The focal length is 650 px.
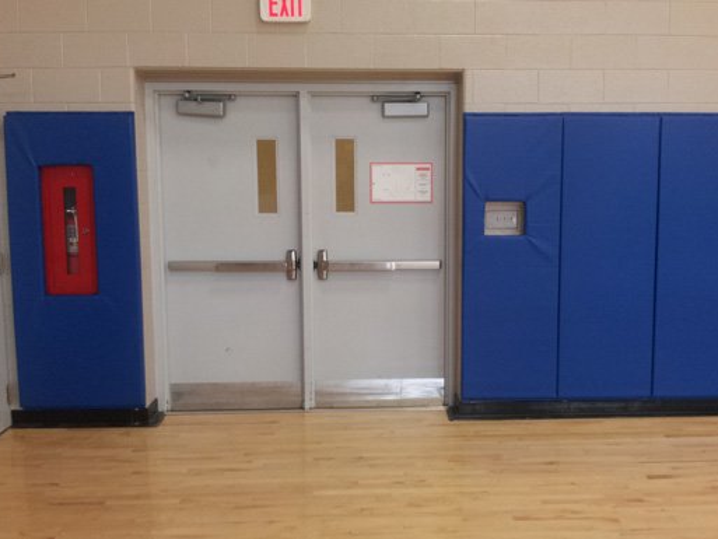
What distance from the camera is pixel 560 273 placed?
157 inches

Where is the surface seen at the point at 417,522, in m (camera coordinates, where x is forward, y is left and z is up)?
(2.85, -0.26, -1.12)

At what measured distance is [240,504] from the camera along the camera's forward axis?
10.1ft

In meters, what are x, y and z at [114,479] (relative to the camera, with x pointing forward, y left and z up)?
(3.38, 1.25, -1.07)

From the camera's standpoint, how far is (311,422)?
4146 mm

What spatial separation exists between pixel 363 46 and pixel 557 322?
2.09 meters

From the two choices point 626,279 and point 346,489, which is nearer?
point 346,489

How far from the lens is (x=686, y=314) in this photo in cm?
402

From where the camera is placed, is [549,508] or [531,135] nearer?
[549,508]

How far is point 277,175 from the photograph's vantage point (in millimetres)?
4244

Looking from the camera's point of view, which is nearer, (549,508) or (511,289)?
(549,508)

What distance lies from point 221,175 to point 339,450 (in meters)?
1.90

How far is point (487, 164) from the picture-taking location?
12.9 feet

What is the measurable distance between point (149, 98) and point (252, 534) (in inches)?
107

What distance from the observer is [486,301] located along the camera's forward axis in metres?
4.04

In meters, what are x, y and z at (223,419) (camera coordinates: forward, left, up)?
(4.24, 0.88, -0.97)

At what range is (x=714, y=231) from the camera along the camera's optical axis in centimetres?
397

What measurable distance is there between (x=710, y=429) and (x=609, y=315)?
3.01 feet

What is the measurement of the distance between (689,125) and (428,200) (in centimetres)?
168

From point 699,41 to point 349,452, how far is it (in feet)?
10.7

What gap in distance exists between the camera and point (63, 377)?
4051 millimetres
